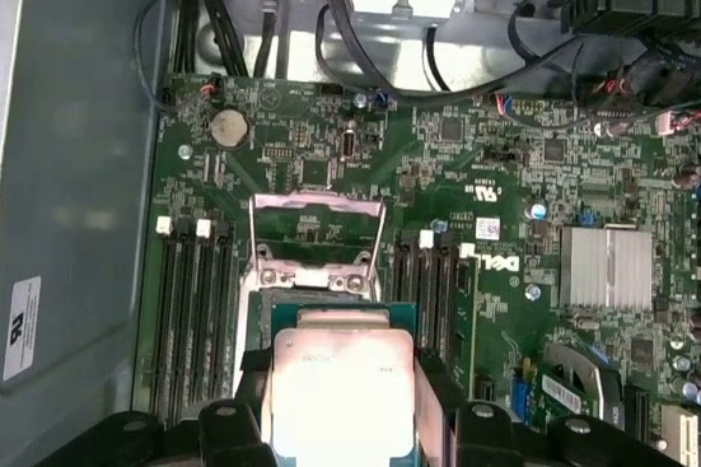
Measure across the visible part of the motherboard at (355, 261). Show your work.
Real span ≈ 30.0 cm
Edge pixels: (147, 245), (695, 288)
Span in the image = √((695 - 147)² + (288 - 245)²) = 550 px
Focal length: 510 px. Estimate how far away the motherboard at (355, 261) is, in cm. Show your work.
Depth = focal length · real span / span in the image = 510 · 30.0 / 550 = 27.8 cm
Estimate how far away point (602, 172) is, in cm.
27.9
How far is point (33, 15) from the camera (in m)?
0.149
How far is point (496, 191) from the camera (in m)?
0.278
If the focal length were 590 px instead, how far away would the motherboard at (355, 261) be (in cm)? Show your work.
Depth = focal length · real span / span in the image = 590 · 30.0 / 550 = 32.2 cm
